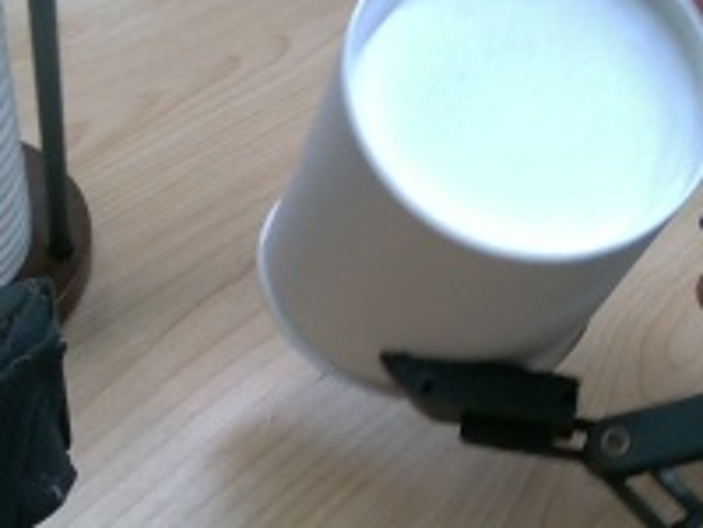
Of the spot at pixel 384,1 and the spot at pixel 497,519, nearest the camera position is the spot at pixel 384,1.
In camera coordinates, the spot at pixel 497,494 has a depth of 22.0 cm.
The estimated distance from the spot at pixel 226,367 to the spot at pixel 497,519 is 9.1 cm.
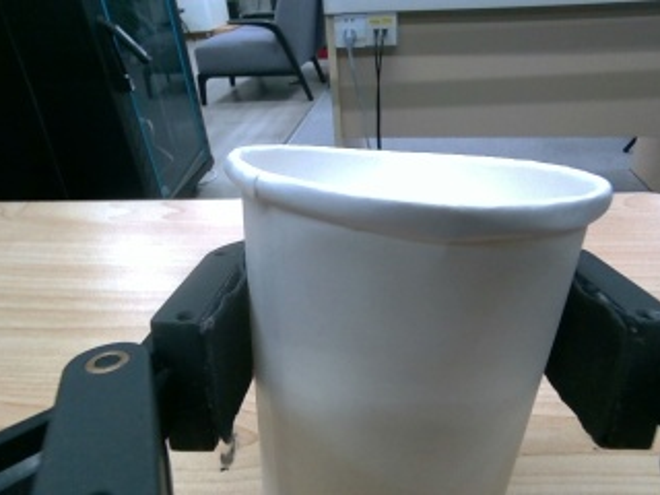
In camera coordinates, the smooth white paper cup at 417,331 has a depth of 6.0 cm.
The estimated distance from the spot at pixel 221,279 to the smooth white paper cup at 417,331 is 3.8 cm.
